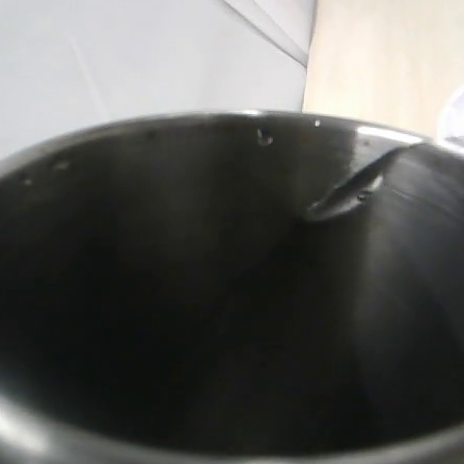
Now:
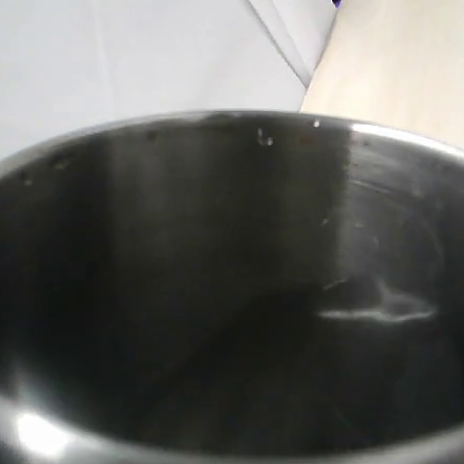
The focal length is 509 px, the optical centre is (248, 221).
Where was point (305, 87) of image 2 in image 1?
[304, 67]
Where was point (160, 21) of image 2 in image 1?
[144, 48]
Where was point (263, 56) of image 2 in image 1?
[254, 51]
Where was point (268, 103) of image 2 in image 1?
[271, 94]
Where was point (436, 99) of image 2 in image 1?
[433, 39]
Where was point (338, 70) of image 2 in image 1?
[332, 40]
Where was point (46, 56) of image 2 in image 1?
[46, 115]
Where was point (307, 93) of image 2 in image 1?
[308, 73]
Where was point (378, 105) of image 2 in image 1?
[378, 63]
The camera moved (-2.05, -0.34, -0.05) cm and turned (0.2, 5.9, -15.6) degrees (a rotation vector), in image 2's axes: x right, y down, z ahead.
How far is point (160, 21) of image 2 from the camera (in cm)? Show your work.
In image 1: (144, 48)
Lens distortion: small
Without the rotation = (144, 48) rotated by (-0.2, -5.9, 15.6) degrees = (141, 17)
Parallax in x = 141 - 160 = -19 px
Pixels from centre = 141 - 248 = -107 px
Depth = (focal length * move right - pixels from centre * move ahead) / parallax = (509 * (-2.05) - (-107) * (-0.05)) / (-19) = (-1043.45 - 5.35) / (-19) = -1048.8 / (-19) = 55.2 cm
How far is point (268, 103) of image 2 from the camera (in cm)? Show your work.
In image 1: (271, 94)
Lens distortion: small
Without the rotation = (271, 94) rotated by (-0.2, -5.9, 15.6) degrees = (252, 100)
Parallax in x = 252 - 268 = -16 px
Pixels from centre = 252 - 248 = 4 px
Depth = (focal length * move right - pixels from centre * move ahead) / parallax = (509 * (-2.05) - 4 * (-0.05)) / (-16) = (-1043.45 - (-0.2)) / (-16) = -1043.25 / (-16) = 65.2 cm
